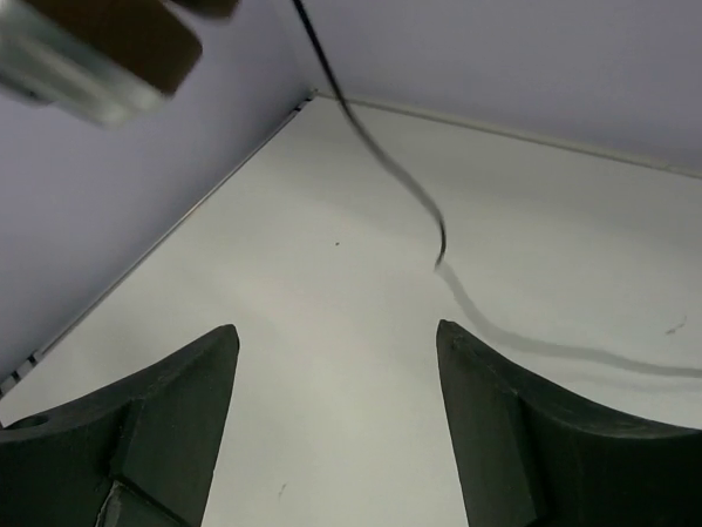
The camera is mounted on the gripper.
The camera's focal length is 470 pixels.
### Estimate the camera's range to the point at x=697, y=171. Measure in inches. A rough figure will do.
Looks like 20 in.

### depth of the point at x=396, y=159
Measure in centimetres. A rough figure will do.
66 cm.

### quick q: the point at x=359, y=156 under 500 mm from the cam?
nope

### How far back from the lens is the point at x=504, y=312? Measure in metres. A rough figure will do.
I'd say 0.46 m.

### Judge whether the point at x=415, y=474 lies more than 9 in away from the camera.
yep

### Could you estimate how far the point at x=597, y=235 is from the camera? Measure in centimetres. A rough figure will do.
48 cm, roughly.

